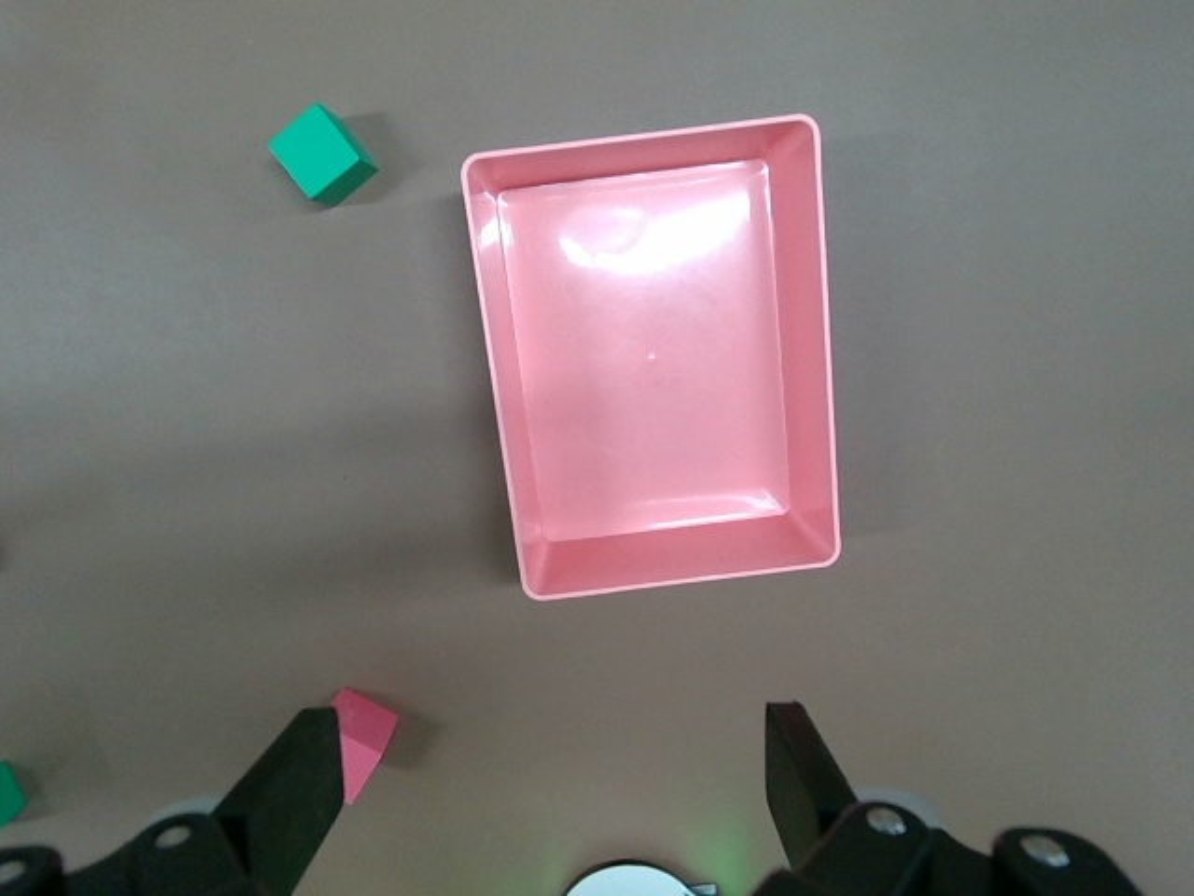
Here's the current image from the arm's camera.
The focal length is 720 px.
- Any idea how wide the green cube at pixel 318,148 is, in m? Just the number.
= 0.055
